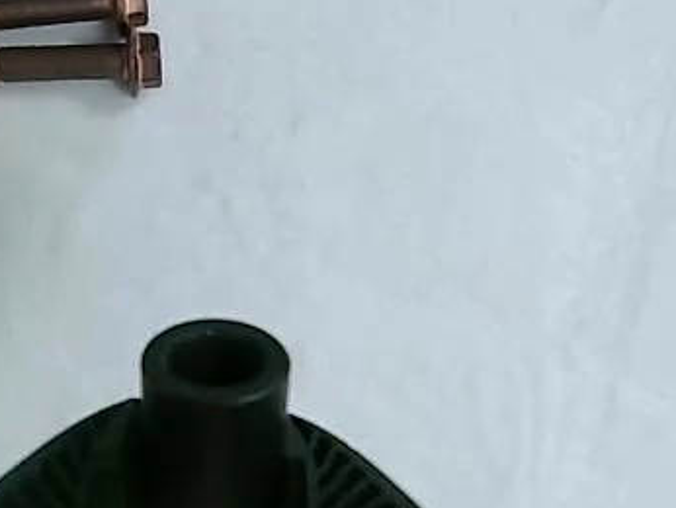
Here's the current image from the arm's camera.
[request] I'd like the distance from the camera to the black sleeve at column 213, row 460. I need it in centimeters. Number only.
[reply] 12.0
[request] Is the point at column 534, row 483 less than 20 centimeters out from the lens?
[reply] No.
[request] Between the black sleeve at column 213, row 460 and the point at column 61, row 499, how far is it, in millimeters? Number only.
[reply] 22
